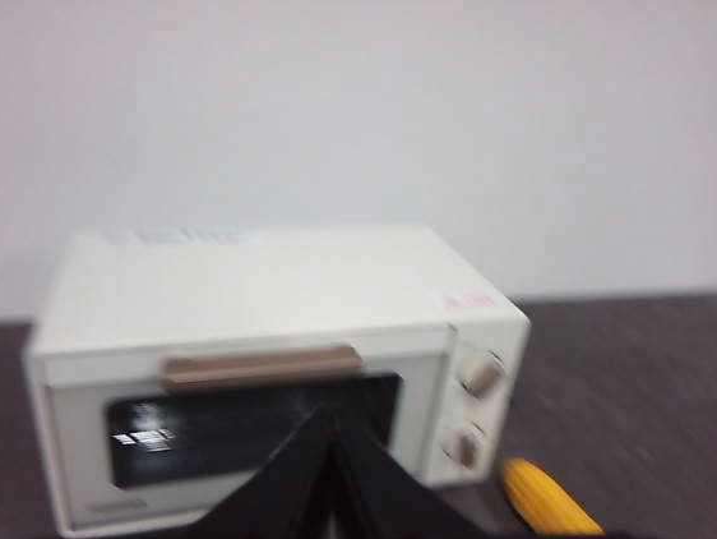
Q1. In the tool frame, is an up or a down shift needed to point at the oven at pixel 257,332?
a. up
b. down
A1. b.

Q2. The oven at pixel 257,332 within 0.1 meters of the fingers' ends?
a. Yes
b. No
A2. b.

